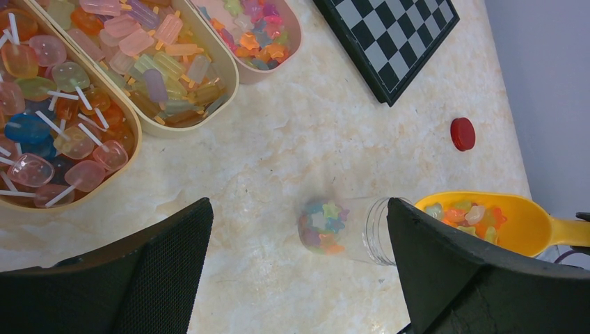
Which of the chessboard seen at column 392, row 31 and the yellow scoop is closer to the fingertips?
the yellow scoop
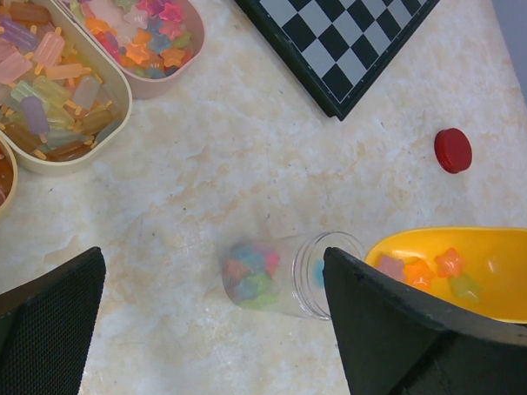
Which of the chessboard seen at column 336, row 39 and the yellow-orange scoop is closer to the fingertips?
the yellow-orange scoop
